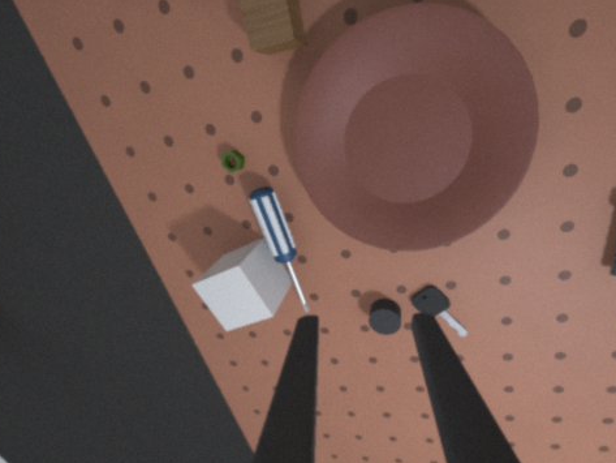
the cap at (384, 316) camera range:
26 cm
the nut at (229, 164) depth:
26 cm
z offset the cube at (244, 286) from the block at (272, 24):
6 cm
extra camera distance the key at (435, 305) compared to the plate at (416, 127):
5 cm
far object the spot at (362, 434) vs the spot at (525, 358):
the spot at (362, 434)
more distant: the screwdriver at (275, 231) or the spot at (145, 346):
the spot at (145, 346)
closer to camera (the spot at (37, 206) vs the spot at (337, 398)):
the spot at (337, 398)
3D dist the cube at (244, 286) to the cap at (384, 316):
12 cm
